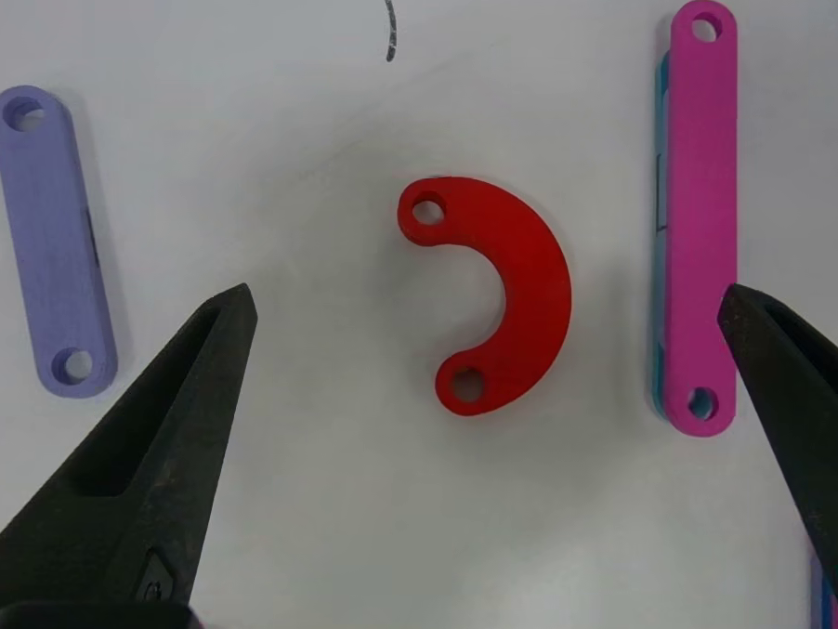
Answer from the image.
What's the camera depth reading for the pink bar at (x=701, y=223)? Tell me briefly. I'd say 0.177 metres.
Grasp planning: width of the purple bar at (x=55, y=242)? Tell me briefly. It's about 0.020 metres across.
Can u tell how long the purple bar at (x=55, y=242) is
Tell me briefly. Approximately 0.089 metres.
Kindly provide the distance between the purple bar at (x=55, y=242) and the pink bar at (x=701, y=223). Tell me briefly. approx 0.182 metres
